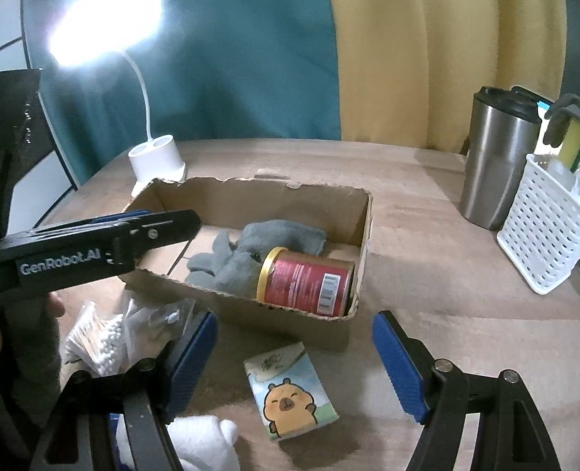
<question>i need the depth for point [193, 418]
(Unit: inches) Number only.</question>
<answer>5.2</answer>
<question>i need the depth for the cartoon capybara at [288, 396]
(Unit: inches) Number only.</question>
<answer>5.5</answer>
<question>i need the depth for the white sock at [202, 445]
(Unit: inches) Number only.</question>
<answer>4.3</answer>
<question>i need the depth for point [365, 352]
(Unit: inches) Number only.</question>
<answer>7.0</answer>
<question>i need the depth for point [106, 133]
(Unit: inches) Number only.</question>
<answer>21.8</answer>
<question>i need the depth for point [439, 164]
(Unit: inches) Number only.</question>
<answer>14.6</answer>
